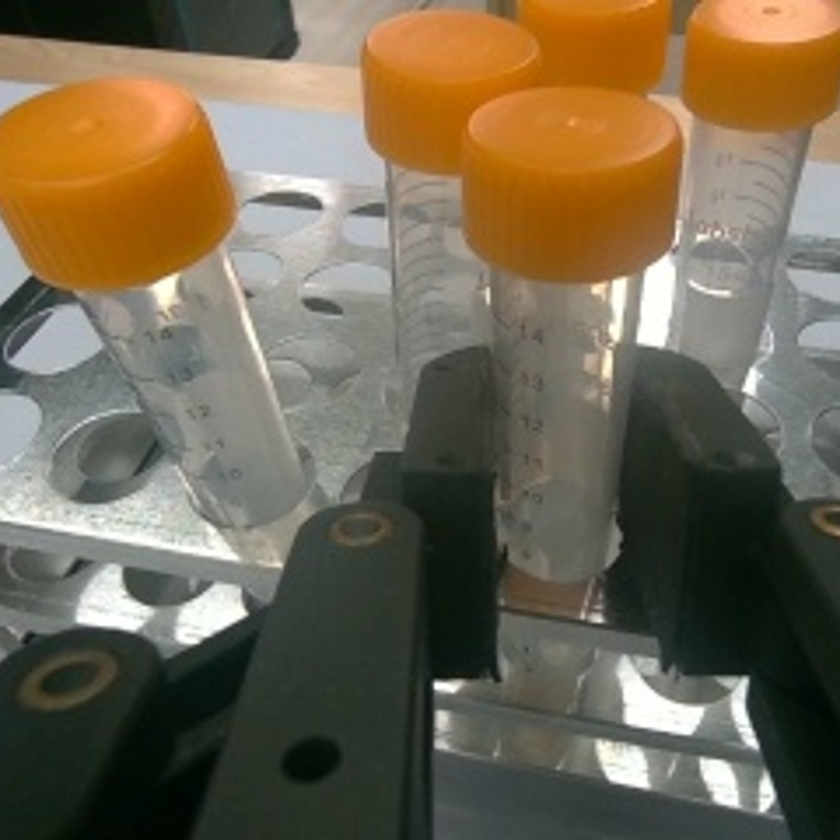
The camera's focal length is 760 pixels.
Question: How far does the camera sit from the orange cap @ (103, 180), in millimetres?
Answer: That's 65 millimetres.

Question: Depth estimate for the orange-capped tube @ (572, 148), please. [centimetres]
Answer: I'd estimate 6.1 centimetres.

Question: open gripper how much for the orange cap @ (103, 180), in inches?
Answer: Close to 0.8 inches.

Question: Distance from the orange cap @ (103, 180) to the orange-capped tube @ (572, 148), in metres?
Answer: Straight line: 0.040 metres.

